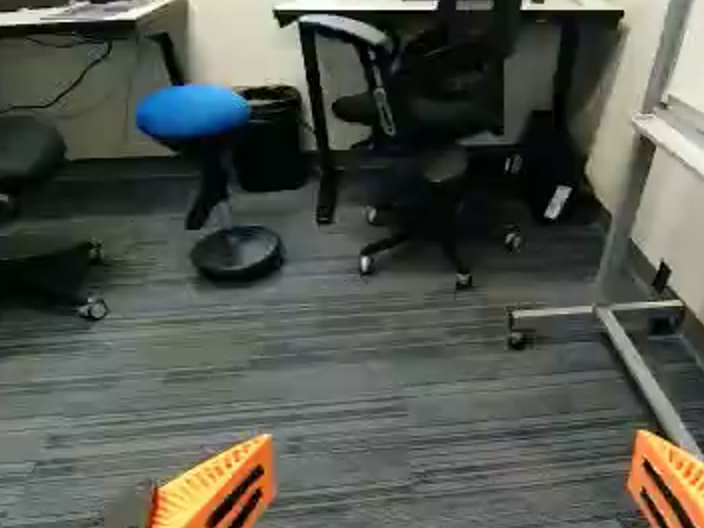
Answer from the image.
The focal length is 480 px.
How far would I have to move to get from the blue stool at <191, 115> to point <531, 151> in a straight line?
About 1.46 meters.
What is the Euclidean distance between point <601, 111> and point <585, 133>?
approx 0.16 meters
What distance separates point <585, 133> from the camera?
Point <585, 133> sits about 2.13 meters away.
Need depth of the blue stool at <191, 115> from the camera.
1.53 meters, roughly.
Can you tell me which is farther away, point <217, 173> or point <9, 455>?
Point <217, 173> lies farther out.
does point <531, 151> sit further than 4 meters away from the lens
No.
